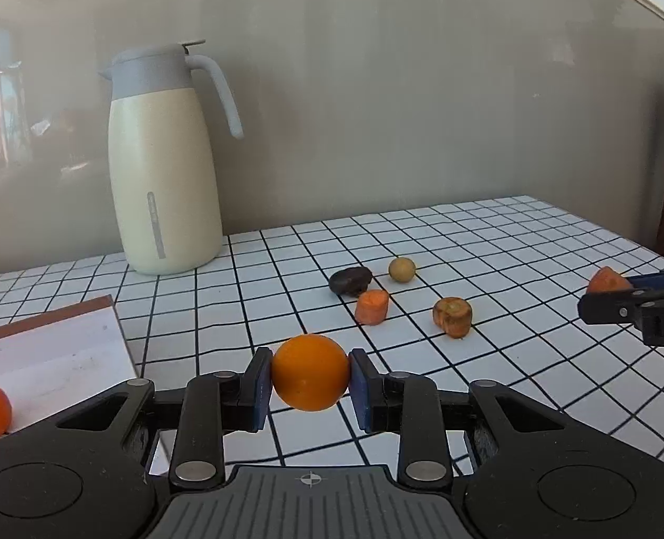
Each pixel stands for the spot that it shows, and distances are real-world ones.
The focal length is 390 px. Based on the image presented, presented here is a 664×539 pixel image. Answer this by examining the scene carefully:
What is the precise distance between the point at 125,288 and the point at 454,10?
665mm

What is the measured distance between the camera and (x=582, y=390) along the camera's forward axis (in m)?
0.243

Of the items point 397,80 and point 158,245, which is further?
point 397,80

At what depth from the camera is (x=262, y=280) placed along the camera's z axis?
428 mm

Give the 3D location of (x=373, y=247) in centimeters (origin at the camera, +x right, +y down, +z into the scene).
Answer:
(5.3, -2.7, 50.0)

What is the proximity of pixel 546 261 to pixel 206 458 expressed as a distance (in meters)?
0.483

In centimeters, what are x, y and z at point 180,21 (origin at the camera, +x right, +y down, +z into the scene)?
(-20.8, -35.1, 44.4)

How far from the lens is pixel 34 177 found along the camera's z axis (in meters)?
0.458

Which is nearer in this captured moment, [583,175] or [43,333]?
[43,333]

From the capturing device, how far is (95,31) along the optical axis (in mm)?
407

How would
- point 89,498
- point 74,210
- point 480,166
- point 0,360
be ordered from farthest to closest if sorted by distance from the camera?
point 480,166
point 74,210
point 0,360
point 89,498

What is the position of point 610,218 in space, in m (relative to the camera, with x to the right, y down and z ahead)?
(0.750, -0.134, 0.858)

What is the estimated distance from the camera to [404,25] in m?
0.536

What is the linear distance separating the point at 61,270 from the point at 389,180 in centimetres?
53.0

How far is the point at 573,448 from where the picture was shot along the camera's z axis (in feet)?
0.199

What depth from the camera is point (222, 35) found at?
471mm

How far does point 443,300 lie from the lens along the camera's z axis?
0.332 m

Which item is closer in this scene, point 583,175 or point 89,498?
point 89,498

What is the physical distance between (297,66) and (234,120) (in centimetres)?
17.2

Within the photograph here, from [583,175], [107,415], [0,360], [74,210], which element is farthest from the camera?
[583,175]

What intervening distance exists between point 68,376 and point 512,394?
0.325 metres

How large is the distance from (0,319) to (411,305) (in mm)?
471

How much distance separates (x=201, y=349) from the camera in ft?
1.038
